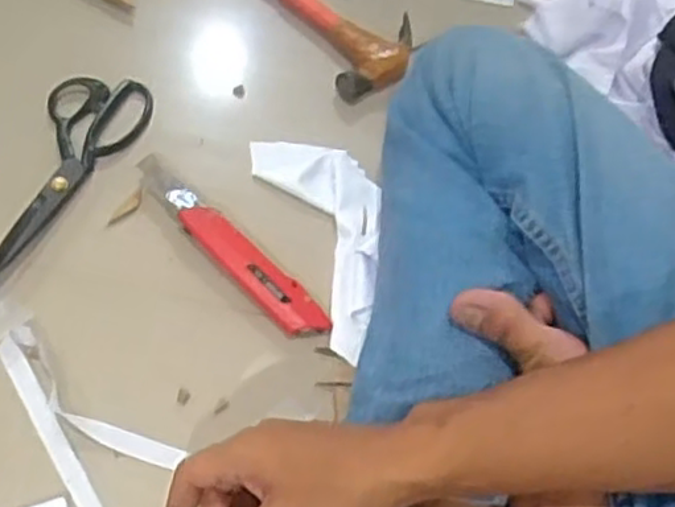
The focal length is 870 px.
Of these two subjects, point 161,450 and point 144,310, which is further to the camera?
point 144,310

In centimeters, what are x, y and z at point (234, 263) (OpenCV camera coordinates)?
(-7.4, 0.7, 61.6)

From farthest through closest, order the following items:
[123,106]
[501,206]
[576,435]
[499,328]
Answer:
[123,106]
[501,206]
[499,328]
[576,435]

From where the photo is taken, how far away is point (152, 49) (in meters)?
0.746

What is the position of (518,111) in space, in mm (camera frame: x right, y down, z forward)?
(116, -92, 579)

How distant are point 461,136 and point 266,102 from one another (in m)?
0.214

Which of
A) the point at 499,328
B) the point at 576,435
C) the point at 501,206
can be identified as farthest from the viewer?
the point at 501,206

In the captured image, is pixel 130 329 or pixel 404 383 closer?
pixel 404 383

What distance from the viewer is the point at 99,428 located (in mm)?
542

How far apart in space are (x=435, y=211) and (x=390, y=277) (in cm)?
5.1

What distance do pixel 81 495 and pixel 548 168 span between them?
34.7 centimetres

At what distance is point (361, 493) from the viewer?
0.444 m

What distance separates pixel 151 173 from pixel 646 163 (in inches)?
13.38

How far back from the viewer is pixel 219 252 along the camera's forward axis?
620mm

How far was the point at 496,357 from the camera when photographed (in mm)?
513

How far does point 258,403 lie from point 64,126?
10.61 inches

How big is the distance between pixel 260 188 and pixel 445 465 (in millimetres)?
299

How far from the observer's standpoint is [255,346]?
23.51 inches

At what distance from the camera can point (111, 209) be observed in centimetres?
62.6

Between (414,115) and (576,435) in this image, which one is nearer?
(576,435)

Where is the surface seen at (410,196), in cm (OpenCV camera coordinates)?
(4.7, -3.8, 58.4)

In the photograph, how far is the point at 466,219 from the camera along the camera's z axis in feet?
1.853

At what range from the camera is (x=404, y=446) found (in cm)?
44.8
